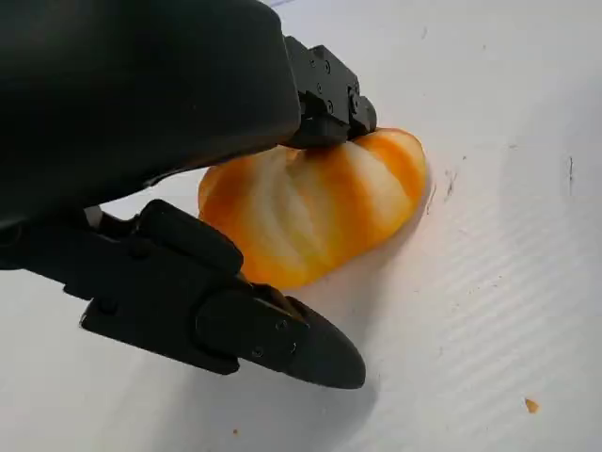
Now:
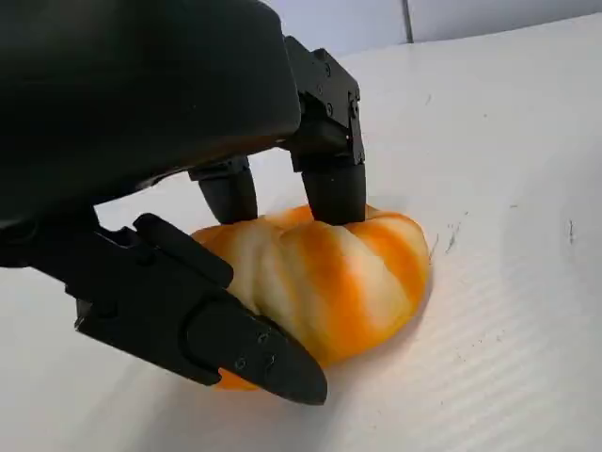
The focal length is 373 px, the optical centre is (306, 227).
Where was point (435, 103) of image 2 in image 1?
[430, 37]
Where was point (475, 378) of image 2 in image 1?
[474, 322]
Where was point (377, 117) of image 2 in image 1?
[370, 58]
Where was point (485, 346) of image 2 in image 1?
[484, 291]
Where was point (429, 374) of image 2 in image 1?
[430, 322]
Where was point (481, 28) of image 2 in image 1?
out of view
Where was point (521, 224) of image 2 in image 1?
[520, 165]
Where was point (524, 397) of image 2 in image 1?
[521, 338]
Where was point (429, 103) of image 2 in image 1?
[424, 38]
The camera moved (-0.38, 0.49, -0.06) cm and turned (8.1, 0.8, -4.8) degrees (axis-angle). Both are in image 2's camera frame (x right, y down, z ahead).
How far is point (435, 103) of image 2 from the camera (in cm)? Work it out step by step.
Same point in image 1: (430, 37)
Lens distortion: small
Without the rotation = (430, 37) rotated by (-8.1, -0.8, 4.8) degrees = (430, 110)
Shift in y = 110 − 103 = 7 px, too small to triangulate
Depth ≈ 28.8 cm
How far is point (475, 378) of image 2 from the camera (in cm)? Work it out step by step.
Same point in image 1: (474, 322)
Lens distortion: small
Without the rotation = (474, 322) rotated by (-8.1, -0.8, 4.8) degrees = (465, 394)
Shift in y = 394 − 378 = 16 px
Pixels from centre = 394 − 227 = 167 px
Depth = (focal length × move down − pixels from centre × move ahead) ÷ shift = (373 × 0.49 − 167 × (-0.06)) ÷ 16 = (182.77 − (-10.02)) ÷ 16 = 192.79 ÷ 16 = 12.0 cm
